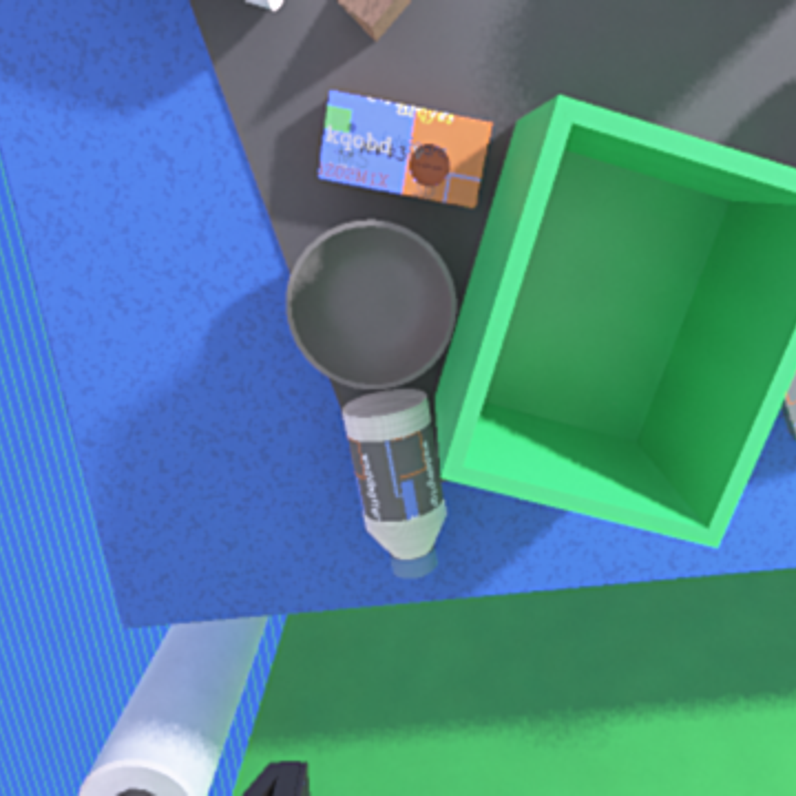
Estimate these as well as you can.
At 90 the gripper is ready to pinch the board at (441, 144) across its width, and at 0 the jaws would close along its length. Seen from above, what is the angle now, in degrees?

11

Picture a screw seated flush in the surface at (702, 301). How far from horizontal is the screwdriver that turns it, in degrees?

1

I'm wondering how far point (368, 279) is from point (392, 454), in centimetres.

10.8

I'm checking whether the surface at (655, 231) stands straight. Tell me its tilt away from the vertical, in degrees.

90

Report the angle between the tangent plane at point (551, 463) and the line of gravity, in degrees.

0

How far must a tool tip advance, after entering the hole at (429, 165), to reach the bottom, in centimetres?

1.7

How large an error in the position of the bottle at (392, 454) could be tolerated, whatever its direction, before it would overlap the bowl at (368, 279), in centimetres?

1.0

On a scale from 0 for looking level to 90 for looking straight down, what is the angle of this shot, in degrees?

73

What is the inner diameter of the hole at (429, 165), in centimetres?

2.3

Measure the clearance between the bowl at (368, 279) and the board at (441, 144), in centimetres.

1.9

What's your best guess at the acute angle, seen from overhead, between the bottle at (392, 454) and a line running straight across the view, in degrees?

80

